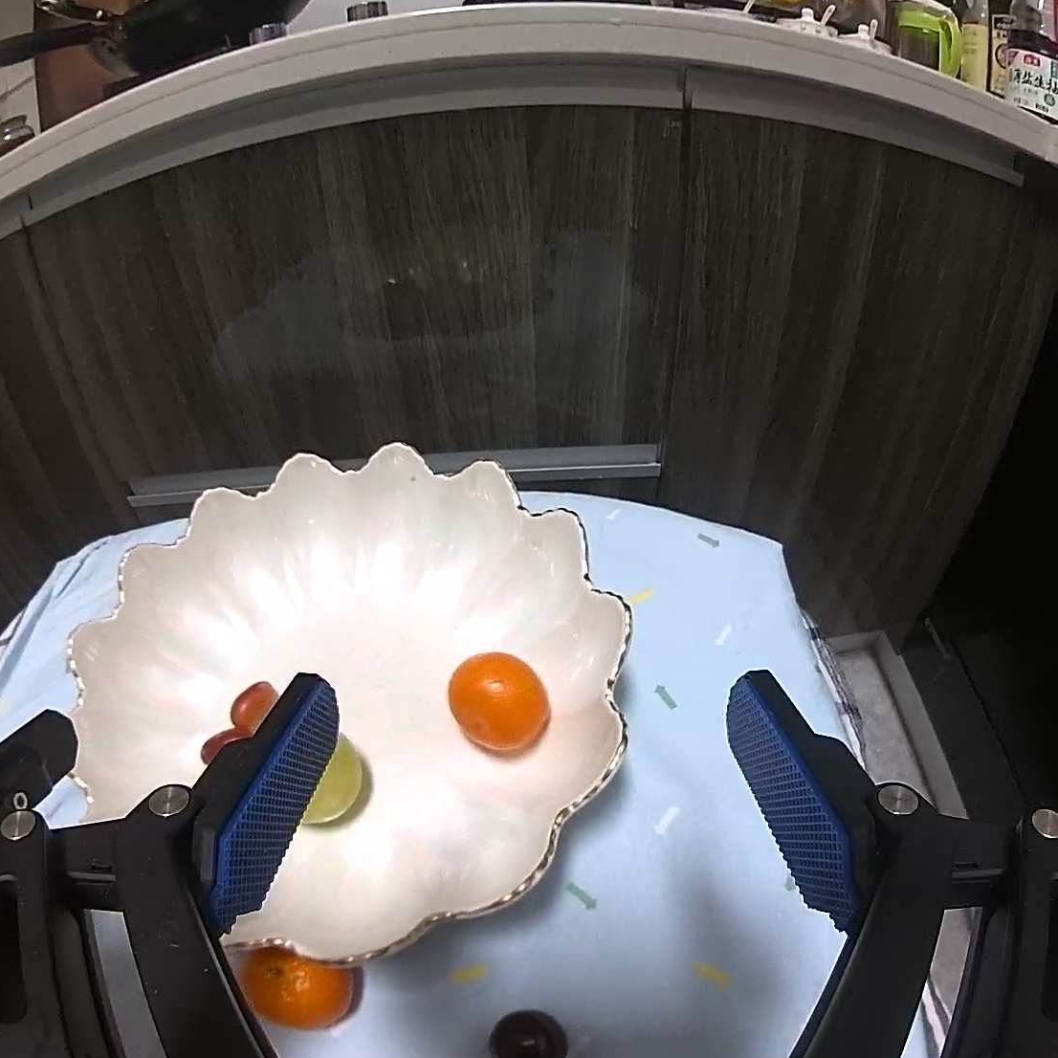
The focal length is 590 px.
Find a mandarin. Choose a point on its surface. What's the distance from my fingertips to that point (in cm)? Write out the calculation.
Where the fingertips would meet: pixel (536, 682), depth ≈ 12.9 cm
Mandarin: pixel (499, 703), depth ≈ 25.2 cm
Forward = object depth - fingertip depth = 25.2 - 12.9 = 12.3 cm
Right of the fingertips ≈ -1.5 cm
Down from the fingertips ≈ 4.5 cm
Total distance = √(forward² + right² + down²) = √(12.3² + (-1.5)² + 4.5²) = 13.2 cm
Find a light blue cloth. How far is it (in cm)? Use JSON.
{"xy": [679, 958], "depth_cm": 19.0}
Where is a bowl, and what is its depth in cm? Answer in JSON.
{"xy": [371, 578], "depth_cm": 34.8}
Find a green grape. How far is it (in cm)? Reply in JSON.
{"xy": [340, 785], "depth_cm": 22.9}
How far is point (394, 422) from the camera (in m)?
0.528
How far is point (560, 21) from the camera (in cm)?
29.1
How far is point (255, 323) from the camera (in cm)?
45.3
